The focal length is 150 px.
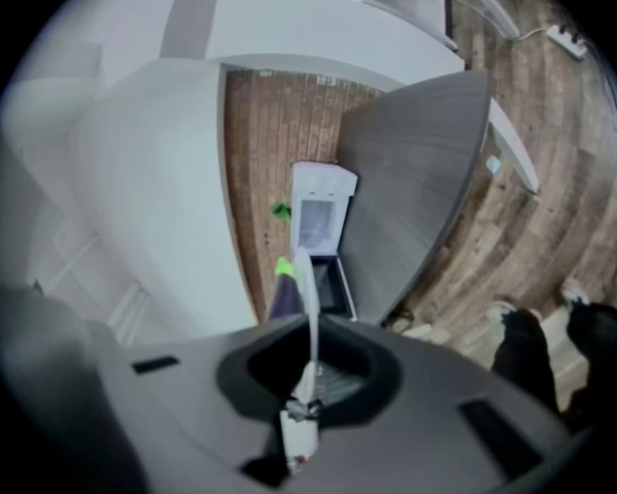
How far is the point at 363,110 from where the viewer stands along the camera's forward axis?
0.450 metres

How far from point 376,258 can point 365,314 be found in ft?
0.716

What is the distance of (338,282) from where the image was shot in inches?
27.57

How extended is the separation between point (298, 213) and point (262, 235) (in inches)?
22.76

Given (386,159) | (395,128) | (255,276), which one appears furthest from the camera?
(255,276)

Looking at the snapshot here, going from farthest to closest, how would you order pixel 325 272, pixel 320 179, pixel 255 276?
pixel 255 276 > pixel 325 272 > pixel 320 179

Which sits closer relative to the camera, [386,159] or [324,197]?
[386,159]

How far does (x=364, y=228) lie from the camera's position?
1.715ft

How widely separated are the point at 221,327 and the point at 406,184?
2348mm

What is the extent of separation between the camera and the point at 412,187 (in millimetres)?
287

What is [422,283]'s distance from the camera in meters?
1.023

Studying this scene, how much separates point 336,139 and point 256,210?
27.14 inches

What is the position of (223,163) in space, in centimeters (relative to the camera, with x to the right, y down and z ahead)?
(-48.1, -46.7, 72.1)

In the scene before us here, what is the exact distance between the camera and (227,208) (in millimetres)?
867

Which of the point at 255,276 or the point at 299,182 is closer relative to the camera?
the point at 299,182

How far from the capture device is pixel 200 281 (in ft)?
3.879

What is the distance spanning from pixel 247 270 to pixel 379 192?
1.255 meters

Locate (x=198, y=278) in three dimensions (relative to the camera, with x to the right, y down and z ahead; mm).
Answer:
(-974, 282, 1160)

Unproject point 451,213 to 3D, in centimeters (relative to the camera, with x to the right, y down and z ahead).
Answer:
(24.9, -5.8, 19.9)

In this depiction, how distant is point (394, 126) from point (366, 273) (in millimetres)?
470

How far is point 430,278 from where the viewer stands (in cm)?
94.6

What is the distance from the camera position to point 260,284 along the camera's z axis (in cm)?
146.1

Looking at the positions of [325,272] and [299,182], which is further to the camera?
[325,272]
